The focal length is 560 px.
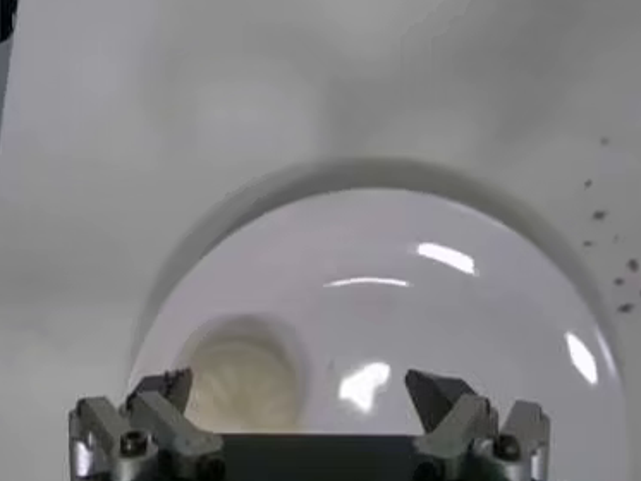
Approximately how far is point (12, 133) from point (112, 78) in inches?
2.98

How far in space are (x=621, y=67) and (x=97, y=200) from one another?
14.28 inches

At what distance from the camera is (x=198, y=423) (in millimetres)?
310

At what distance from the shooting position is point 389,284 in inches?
14.44

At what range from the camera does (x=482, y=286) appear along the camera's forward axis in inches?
14.51

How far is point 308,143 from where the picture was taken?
376 mm

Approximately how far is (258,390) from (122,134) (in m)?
0.19

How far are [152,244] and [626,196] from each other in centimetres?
31.8

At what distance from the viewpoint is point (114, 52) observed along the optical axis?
1.203 feet

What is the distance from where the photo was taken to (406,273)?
366mm

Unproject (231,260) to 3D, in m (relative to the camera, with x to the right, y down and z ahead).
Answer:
(-0.055, 0.012, 0.343)

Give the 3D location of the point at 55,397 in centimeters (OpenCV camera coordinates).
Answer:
(-17.4, 10.3, 35.4)

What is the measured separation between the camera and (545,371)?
37.3 centimetres

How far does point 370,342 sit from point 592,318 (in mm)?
139

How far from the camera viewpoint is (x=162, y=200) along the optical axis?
1.199ft

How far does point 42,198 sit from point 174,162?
0.298 feet

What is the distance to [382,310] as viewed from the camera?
368 mm

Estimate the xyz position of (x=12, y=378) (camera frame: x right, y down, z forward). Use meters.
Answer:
(-0.202, 0.091, 0.352)
